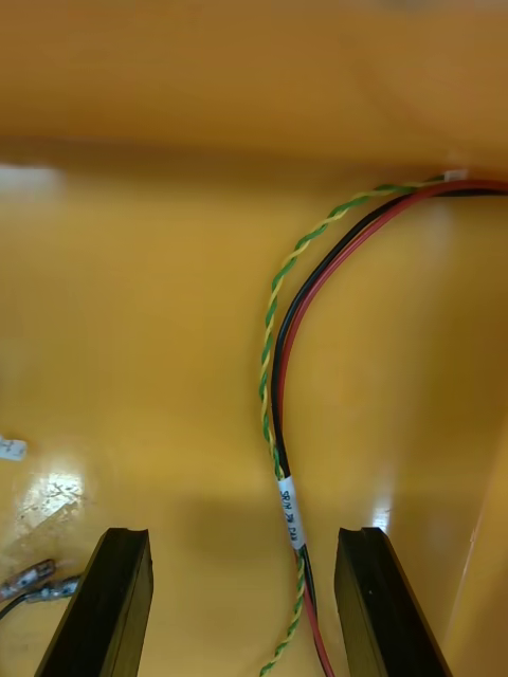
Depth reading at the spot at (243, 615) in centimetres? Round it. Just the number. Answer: 13
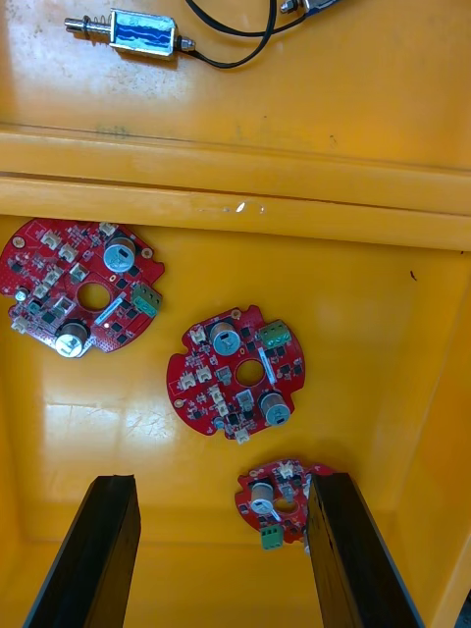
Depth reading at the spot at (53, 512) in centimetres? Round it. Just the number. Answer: 30
